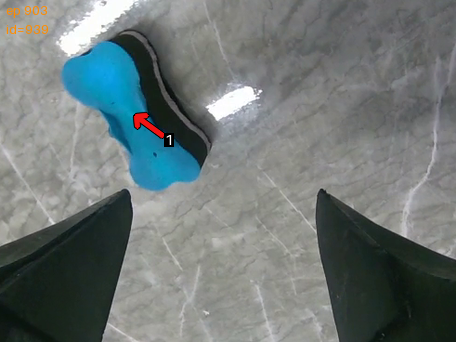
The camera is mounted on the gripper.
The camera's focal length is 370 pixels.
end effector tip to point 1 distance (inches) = 2
